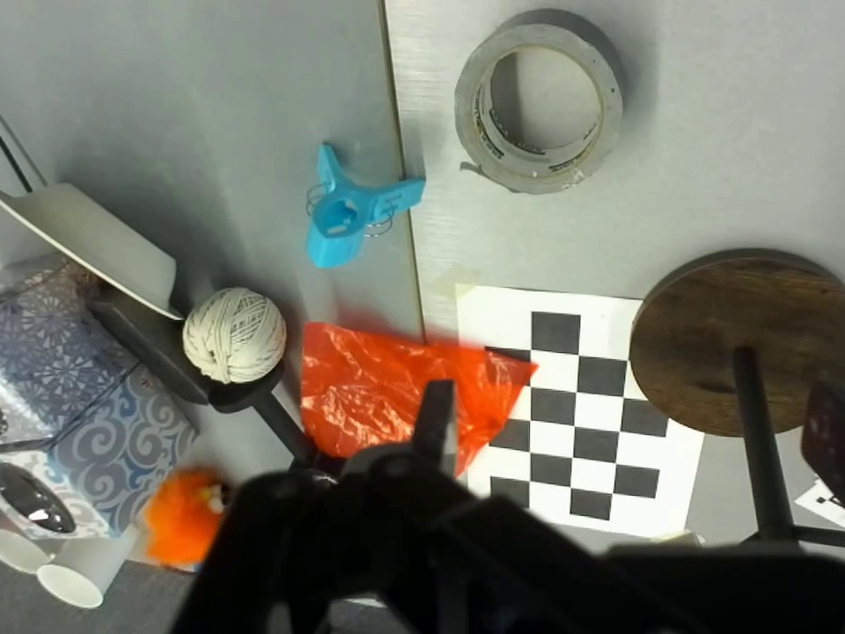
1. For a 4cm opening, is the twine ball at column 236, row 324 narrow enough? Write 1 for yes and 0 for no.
0
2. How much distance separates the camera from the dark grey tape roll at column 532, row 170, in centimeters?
42.1cm.
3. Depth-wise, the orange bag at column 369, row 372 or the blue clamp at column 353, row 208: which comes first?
The blue clamp.
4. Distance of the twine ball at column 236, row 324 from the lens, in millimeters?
522mm.
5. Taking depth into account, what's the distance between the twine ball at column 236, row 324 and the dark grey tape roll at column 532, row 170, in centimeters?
27.5cm.
